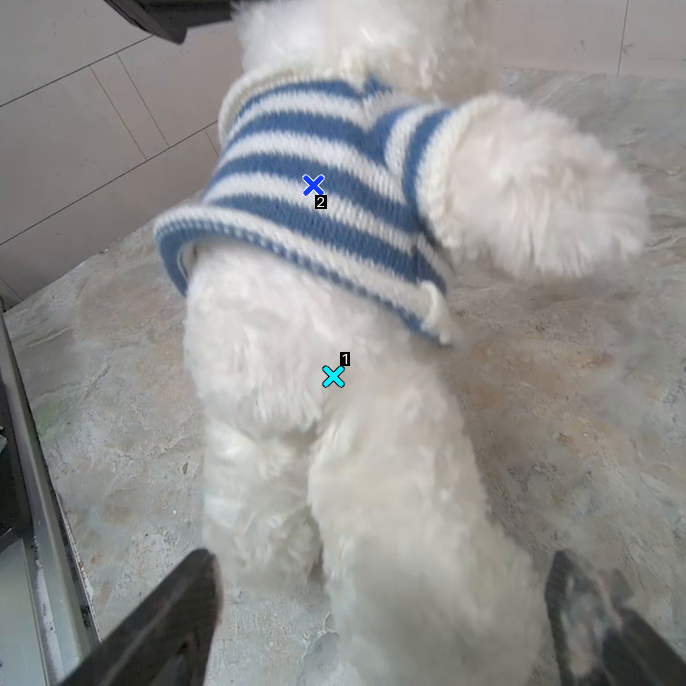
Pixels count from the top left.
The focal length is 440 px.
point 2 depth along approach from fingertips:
7 cm.
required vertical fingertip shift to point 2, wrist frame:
6 cm up.
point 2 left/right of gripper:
Left.
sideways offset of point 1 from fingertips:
1 cm left.
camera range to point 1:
13 cm.
